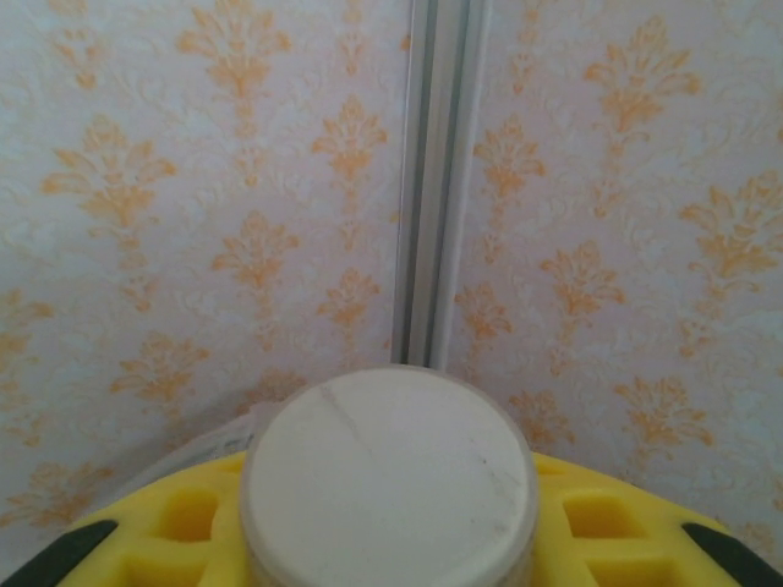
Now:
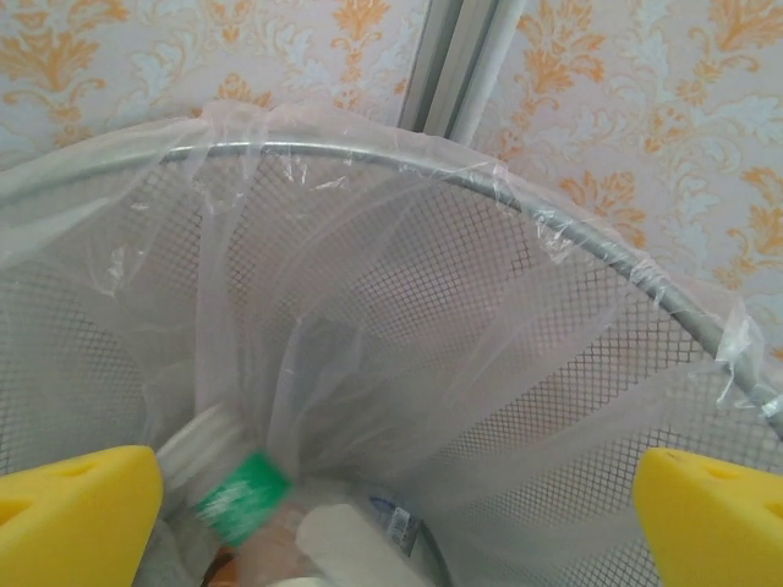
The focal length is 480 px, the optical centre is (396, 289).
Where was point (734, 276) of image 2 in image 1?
[637, 462]
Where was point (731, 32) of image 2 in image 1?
[569, 306]
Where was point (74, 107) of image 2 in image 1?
[176, 407]
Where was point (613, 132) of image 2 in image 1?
[529, 364]
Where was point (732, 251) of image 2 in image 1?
[628, 443]
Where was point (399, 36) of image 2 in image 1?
[378, 317]
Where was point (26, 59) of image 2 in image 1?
[156, 390]
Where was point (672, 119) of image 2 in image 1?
[559, 355]
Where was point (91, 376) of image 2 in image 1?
out of view
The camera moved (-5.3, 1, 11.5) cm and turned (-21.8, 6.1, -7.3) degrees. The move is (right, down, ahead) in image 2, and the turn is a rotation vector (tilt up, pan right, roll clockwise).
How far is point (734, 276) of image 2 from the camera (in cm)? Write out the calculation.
Match in image 1: (637, 462)
Lens distortion: small
With the camera's turn undone = (637, 462) rotated by (21.8, -6.1, 7.3) degrees = (552, 292)
Disparity in x = 552 - 734 = -182 px
Pixels from centre = 552 - 396 = 156 px
Depth = (focal length * move right - pixels from centre * move ahead) / disparity = (480 * (-5.3) - 156 * 11.5) / (-182) = (-2544 - 1794) / (-182) = -4338 / (-182) = 23.8 cm
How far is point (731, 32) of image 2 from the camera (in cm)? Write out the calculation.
Match in image 1: (569, 306)
Lens distortion: small
With the camera's turn undone = (569, 306) rotated by (21.8, -6.1, 7.3) degrees = (528, 139)
Disparity in x = 528 - 731 = -203 px
Pixels from centre = 528 - 396 = 132 px
Depth = (focal length * move right - pixels from centre * move ahead) / disparity = (480 * (-5.3) - 132 * 11.5) / (-203) = (-2544 - 1518) / (-203) = -4062 / (-203) = 20.0 cm
